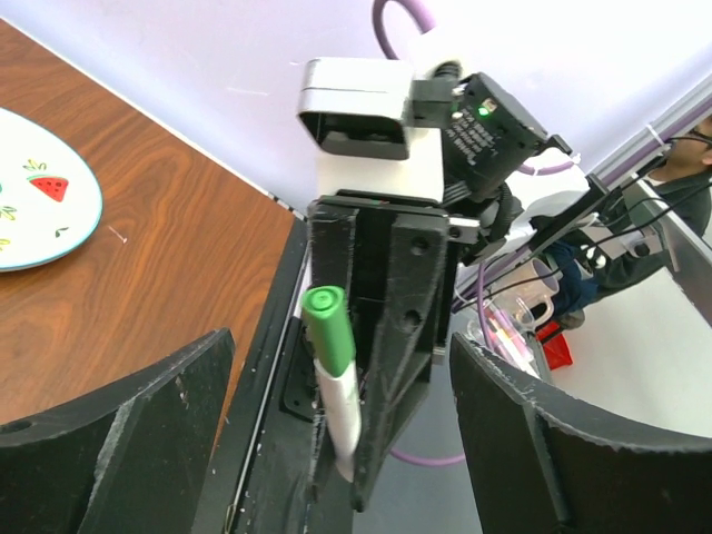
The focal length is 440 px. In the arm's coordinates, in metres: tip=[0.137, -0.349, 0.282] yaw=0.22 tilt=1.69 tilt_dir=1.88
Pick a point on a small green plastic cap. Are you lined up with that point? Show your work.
Small green plastic cap: at (325, 314)
Spot straight below the gripper: below the picture
Gap right in the picture ~ -0.017 m
Gap up in the picture ~ -0.013 m (measured parallel to the ground, though from here the point appears above the landing spot)
Picture right, in the arm's axes = (cos(yaw), sin(yaw)) = (cos(0.22), sin(0.22)) = (0.976, 0.218)
Picture up, in the arm's axes = (-sin(yaw), cos(yaw)) = (-0.218, 0.976)
Move = gap right * picture right + gap up * picture up = -0.017 * (0.976, 0.218) + (-0.013) * (-0.218, 0.976) = (-0.014, -0.016) m
Goal = tip + move = (0.137, -0.349) + (-0.014, -0.016) = (0.123, -0.365) m
Distance to move = sqrt((-0.014)**2 + (-0.016)**2) = 0.021 m
Lined up (within 0.02 m)? 0.021 >= 0.02, so no
